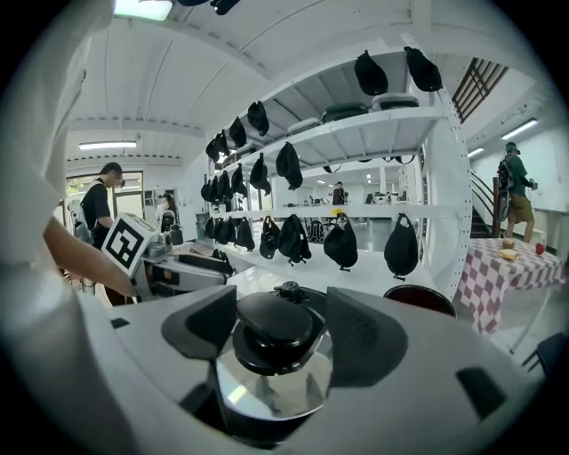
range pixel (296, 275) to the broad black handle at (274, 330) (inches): 27
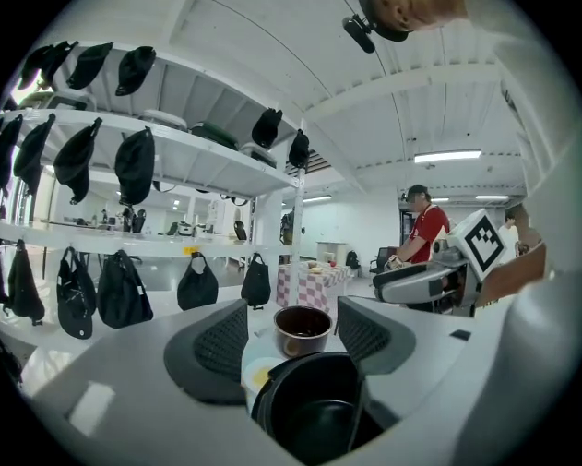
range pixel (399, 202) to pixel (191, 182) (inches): 197
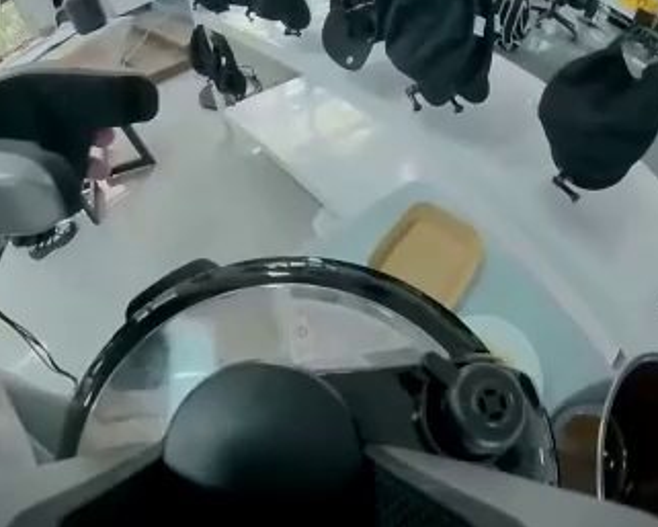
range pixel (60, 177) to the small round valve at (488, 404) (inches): 7
